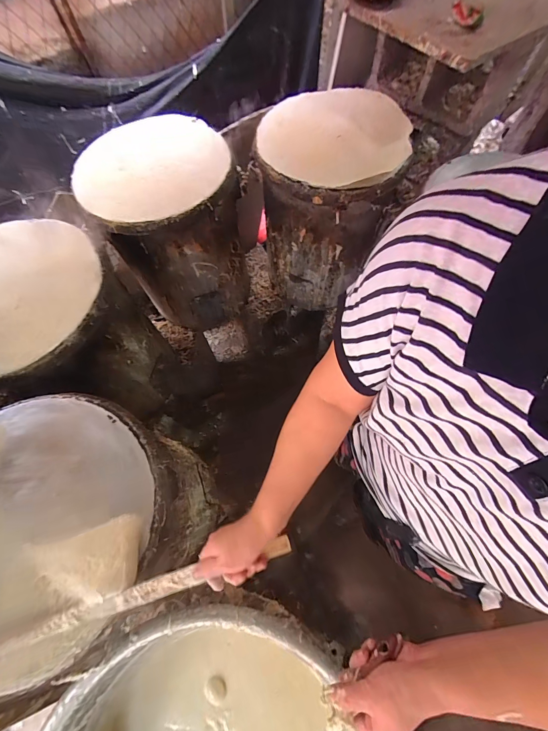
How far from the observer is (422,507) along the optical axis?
1.128 feet

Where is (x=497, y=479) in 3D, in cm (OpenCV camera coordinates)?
(16.3, 8.3, 22.6)

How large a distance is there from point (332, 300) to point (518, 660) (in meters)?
0.948

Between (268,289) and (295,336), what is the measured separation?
37.6cm

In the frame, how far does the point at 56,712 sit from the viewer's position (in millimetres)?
482

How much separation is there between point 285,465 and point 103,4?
65.01 inches

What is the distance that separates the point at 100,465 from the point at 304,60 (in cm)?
180.0

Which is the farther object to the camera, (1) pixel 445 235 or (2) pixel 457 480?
(2) pixel 457 480

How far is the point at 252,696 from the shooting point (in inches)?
23.91

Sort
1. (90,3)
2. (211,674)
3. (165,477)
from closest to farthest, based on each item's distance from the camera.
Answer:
(165,477) < (211,674) < (90,3)

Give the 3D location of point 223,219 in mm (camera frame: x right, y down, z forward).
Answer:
(-131, -378, 803)

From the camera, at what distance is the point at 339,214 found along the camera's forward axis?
2.449 feet

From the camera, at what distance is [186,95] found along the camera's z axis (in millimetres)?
1240

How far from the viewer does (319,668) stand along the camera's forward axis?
48.2 centimetres

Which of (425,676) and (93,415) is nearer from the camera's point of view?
(425,676)

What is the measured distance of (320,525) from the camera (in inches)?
47.64

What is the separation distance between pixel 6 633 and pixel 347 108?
1.196 m

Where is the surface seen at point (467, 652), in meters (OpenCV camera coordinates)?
(0.202, 0.300, 0.324)

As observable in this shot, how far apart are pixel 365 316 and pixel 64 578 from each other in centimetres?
50.6

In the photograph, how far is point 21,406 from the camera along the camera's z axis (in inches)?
20.52

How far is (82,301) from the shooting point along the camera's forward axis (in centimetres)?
61.5

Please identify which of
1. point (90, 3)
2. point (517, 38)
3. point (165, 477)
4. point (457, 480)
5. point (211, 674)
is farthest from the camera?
point (90, 3)

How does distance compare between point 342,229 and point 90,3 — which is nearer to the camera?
point 342,229
